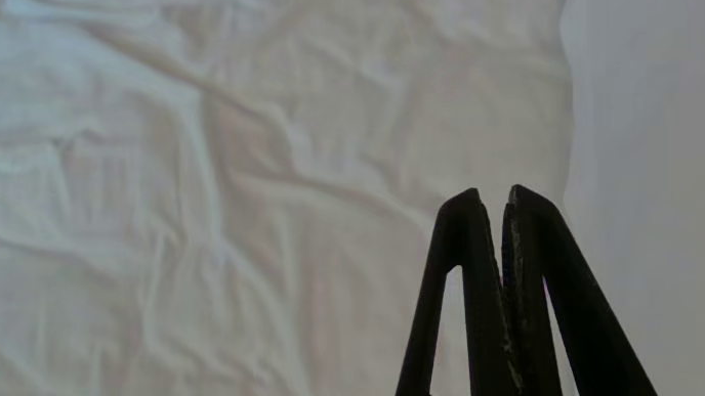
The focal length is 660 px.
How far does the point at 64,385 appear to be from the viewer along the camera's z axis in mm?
595

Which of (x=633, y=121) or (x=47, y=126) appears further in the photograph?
(x=47, y=126)

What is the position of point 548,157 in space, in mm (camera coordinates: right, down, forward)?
(179, -37, 587)

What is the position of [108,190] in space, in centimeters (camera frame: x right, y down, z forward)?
(-22.8, -0.5, 66.9)

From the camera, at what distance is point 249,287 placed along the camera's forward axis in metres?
0.594

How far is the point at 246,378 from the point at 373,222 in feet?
0.558

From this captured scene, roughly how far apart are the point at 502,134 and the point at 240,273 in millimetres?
268

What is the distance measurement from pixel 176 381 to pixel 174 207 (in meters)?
0.162

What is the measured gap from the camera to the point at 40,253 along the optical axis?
0.657m

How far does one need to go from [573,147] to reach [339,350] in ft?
0.904

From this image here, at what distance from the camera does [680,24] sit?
1.475ft

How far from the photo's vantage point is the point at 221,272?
606 millimetres

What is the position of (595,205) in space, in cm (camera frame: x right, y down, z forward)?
(20.3, 0.6, 53.0)

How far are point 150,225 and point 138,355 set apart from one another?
12.1 centimetres

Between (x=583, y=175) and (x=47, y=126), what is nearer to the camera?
(x=583, y=175)

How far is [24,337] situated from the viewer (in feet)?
2.044

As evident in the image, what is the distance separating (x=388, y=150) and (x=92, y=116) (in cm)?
30.6

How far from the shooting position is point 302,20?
70.8 centimetres

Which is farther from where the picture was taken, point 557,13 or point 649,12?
point 557,13

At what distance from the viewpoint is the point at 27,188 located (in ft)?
2.269

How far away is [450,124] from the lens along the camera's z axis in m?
0.622
